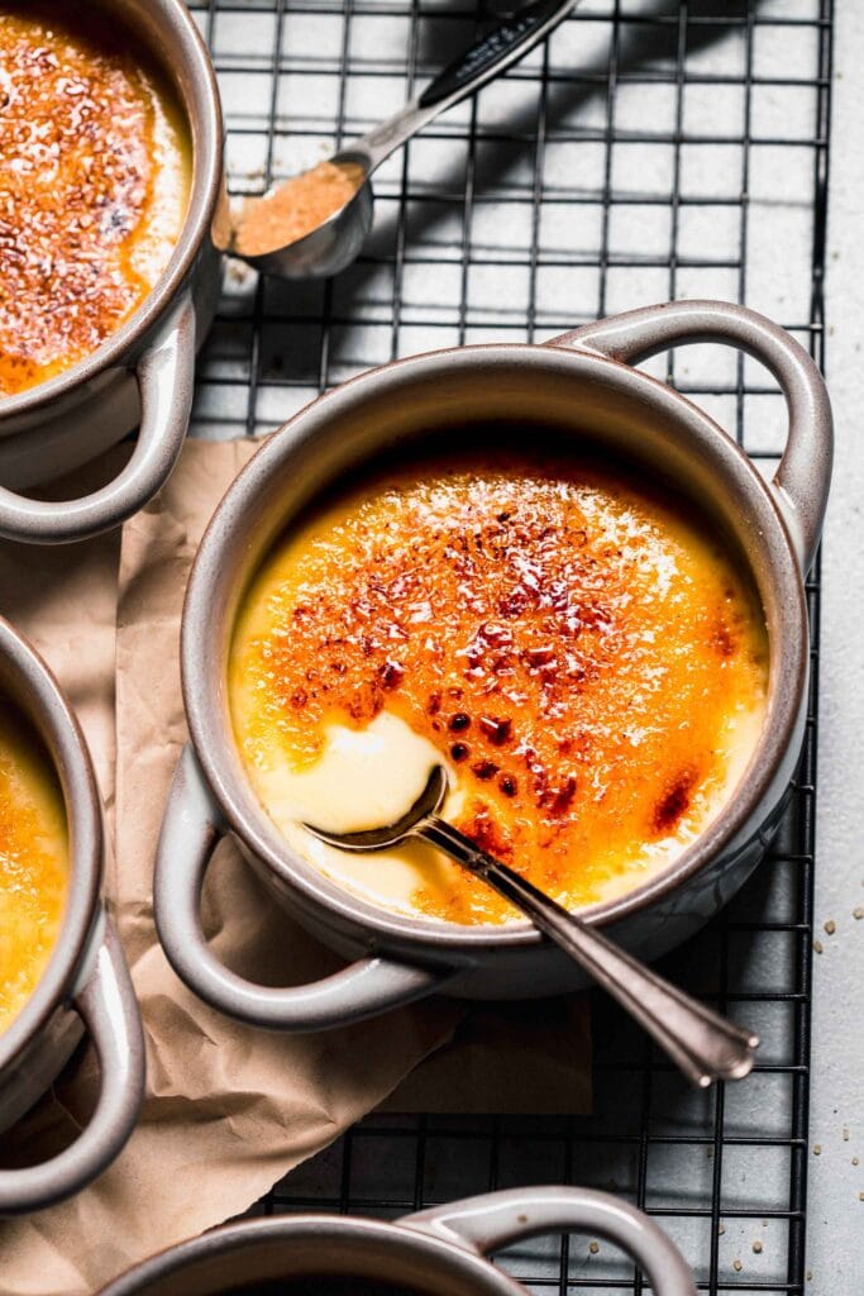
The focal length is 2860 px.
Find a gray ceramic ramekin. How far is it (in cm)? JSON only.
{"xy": [580, 425], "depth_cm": 50.2}
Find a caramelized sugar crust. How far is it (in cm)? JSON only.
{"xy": [520, 661], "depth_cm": 49.4}
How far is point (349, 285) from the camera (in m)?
0.55
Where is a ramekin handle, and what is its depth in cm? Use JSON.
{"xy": [213, 975], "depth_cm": 46.6}
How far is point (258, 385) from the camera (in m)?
0.54
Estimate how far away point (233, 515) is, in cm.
48.6
